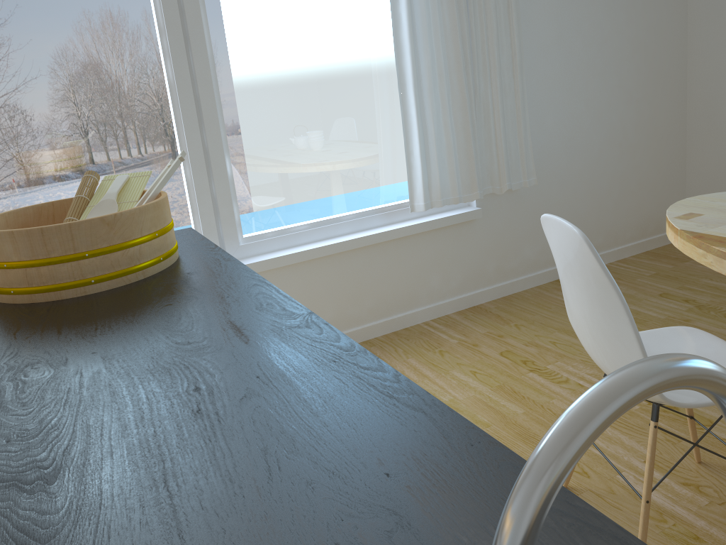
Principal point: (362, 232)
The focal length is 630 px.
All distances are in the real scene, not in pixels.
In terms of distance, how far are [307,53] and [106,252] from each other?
1947 millimetres

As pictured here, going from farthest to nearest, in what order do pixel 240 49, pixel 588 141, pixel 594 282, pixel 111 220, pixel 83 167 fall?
pixel 588 141 → pixel 240 49 → pixel 83 167 → pixel 594 282 → pixel 111 220

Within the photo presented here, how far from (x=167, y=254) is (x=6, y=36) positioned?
161cm

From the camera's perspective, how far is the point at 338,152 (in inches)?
120

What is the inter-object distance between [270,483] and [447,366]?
2.33 m

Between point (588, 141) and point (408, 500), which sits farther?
point (588, 141)

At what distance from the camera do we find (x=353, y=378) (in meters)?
0.71

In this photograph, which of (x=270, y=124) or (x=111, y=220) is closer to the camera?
(x=111, y=220)

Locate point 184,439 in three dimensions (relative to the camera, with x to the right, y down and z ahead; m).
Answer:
(-0.18, 0.21, 0.62)

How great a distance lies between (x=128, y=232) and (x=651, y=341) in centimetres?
143

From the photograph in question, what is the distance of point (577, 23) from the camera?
348 centimetres

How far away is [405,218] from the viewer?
3244 mm

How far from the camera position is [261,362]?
2.56 ft

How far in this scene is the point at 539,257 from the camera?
3.63m

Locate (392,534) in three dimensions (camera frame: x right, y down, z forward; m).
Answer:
(0.02, 0.22, 0.46)

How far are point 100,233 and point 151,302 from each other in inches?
7.4

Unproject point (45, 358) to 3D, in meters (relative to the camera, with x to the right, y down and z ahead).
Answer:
(-0.44, 0.17, 0.88)

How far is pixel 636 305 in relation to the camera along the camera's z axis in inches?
126

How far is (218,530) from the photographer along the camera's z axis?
49cm

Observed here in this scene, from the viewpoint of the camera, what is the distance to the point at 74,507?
537 mm

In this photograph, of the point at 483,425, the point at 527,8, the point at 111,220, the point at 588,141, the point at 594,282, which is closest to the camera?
the point at 111,220

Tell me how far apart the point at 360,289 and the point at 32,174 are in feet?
5.01

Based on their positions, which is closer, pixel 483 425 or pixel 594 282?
pixel 594 282
